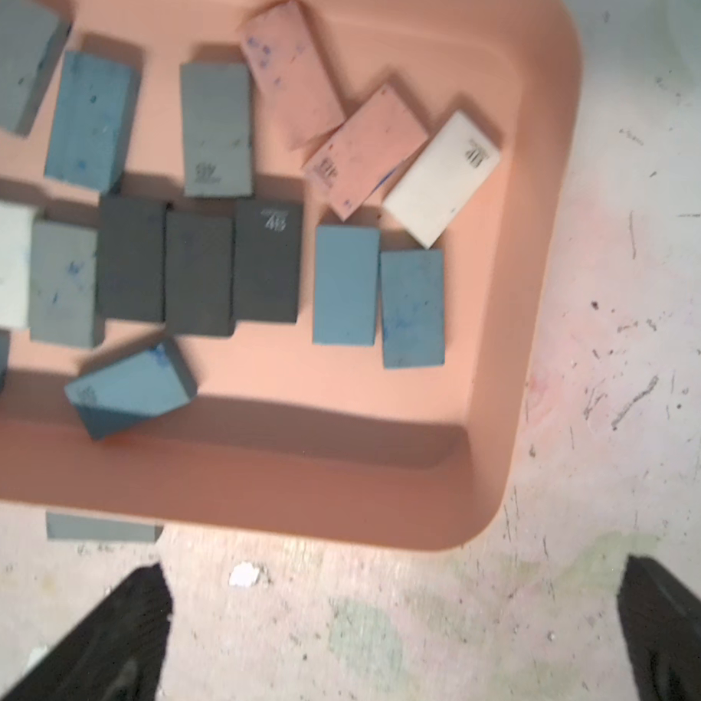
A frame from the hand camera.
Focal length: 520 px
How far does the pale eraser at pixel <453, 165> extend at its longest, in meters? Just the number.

0.045

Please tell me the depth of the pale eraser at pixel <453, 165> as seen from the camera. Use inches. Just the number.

7.9

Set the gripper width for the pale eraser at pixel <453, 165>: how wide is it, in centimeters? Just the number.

2.5

